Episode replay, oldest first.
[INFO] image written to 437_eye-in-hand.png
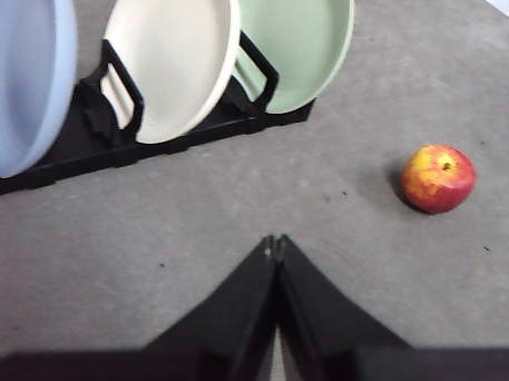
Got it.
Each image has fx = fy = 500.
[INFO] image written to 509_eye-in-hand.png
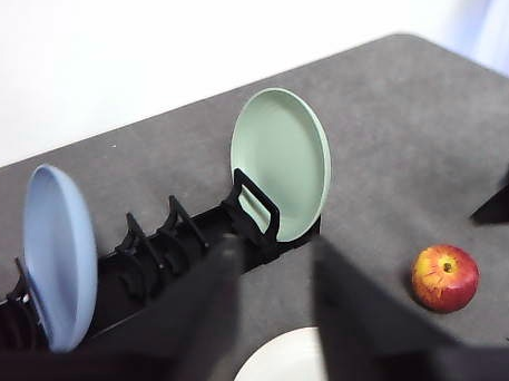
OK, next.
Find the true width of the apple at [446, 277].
I'd say 74 millimetres.

